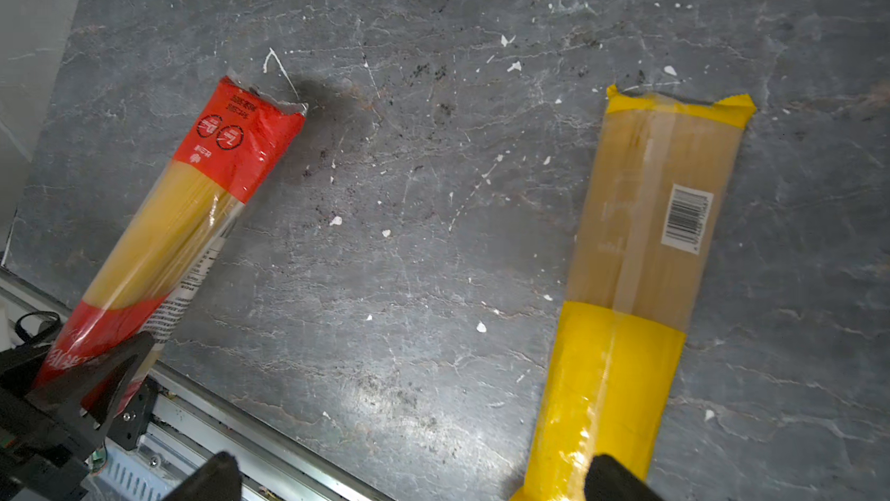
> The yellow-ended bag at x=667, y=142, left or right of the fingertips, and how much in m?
0.161 m right
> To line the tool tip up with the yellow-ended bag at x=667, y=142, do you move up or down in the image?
up
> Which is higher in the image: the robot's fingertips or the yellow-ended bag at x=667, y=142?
the yellow-ended bag at x=667, y=142
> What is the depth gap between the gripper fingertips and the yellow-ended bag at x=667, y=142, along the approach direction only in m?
0.179 m
